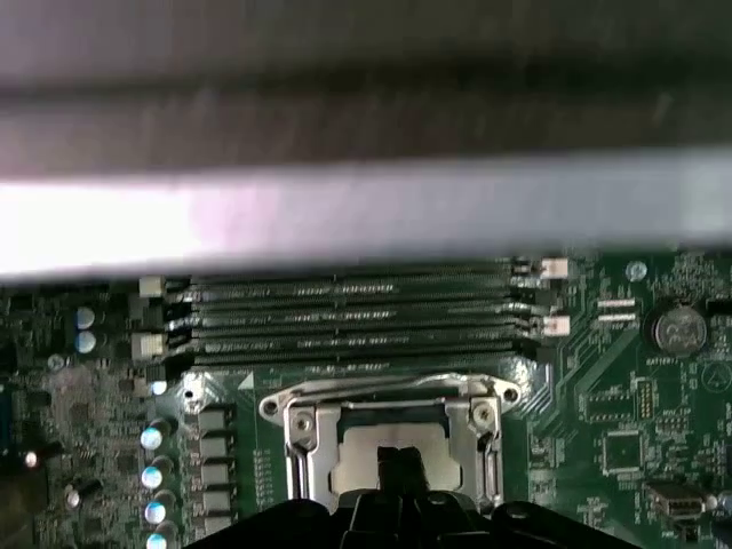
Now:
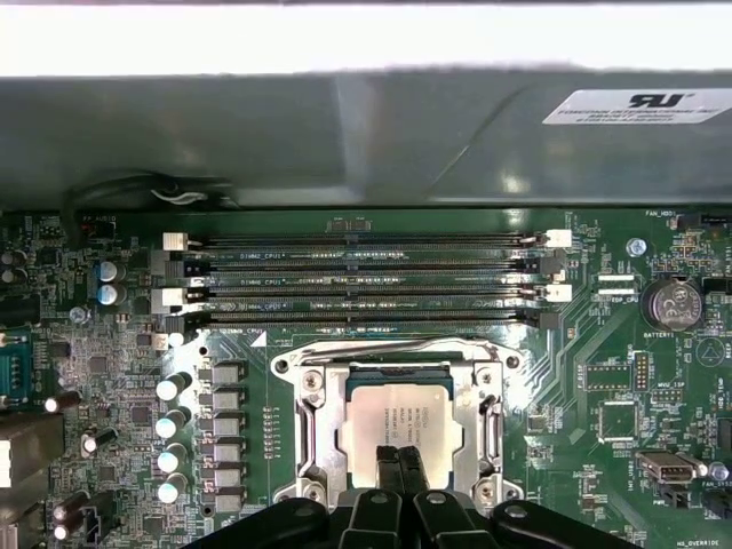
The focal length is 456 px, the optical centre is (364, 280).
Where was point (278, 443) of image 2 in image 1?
[270, 487]
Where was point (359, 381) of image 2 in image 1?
[351, 422]
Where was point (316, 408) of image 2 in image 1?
[307, 451]
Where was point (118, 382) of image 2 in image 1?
[101, 430]
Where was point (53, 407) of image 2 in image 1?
[33, 461]
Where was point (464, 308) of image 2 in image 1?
[459, 341]
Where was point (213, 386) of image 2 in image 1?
[199, 431]
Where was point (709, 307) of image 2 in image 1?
[714, 329]
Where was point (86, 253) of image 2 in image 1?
[63, 297]
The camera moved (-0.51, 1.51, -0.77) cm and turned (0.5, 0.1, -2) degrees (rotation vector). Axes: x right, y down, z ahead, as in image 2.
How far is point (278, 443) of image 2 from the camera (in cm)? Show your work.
Match in image 1: (270, 487)
Lens distortion: small
Corrected for the turn = (270, 487) rotated by (-0.5, -0.1, 2) degrees = (262, 488)
Parallax in y = 488 - 443 = 45 px
Pixels from centre = 488 - 280 = 208 px
Depth = (focal length · move down - pixels from centre · move ahead) / parallax = (456 · 1.51 - 208 · (-0.77)) / 45 = (688.56 - (-160.16)) / 45 = 848.72 / 45 = 18.9 cm
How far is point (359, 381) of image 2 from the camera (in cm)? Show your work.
Match in image 1: (351, 422)
Lens distortion: small
Corrected for the turn = (351, 422) rotated by (-0.5, -0.1, 2) degrees = (345, 426)
Parallax in y = 426 - 381 = 45 px
Pixels from centre = 426 - 280 = 146 px
Depth = (focal length · move down - pixels from centre · move ahead) / parallax = (456 · 1.51 - 146 · (-0.77)) / 45 = (688.56 - (-112.42)) / 45 = 800.98 / 45 = 17.8 cm
